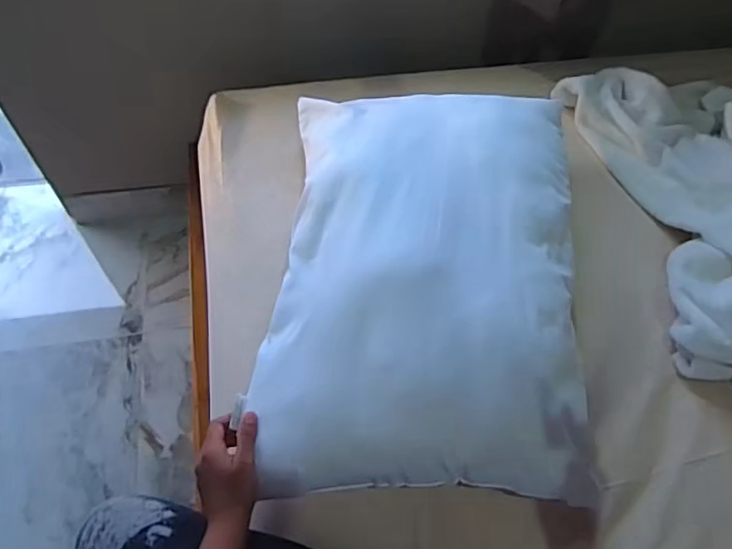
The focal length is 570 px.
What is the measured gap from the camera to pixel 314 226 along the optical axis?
699 mm

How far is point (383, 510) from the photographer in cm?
64.2

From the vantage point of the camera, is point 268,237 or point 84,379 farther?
point 84,379

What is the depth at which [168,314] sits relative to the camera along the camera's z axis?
4.431ft

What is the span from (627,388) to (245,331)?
512 mm

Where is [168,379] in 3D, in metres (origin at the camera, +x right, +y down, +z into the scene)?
(-0.421, 0.227, 1.257)

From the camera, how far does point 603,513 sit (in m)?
0.612

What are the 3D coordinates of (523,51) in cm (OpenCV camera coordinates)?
(35.5, -49.7, 126.9)

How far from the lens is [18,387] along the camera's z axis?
4.105ft

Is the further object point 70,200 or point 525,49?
point 70,200

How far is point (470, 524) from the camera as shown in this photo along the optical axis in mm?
622

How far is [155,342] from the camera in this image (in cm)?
130.6

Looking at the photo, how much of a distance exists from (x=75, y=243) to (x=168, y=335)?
1.191ft

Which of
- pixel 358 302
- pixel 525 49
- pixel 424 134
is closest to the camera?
pixel 358 302

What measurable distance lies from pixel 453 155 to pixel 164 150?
916mm

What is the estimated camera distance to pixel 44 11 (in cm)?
112.1

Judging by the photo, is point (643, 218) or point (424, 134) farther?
point (643, 218)

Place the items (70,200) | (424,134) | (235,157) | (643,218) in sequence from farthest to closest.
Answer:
(70,200), (235,157), (643,218), (424,134)

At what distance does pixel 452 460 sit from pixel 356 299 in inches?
7.79

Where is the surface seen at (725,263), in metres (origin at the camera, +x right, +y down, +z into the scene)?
(0.483, -0.014, 0.734)

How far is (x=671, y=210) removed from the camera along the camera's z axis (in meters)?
0.815

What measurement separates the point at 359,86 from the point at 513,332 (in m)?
0.566
